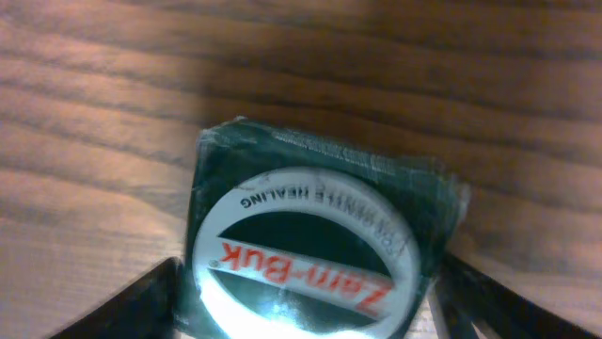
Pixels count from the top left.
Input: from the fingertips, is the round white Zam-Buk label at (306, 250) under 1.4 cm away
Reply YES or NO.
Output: NO
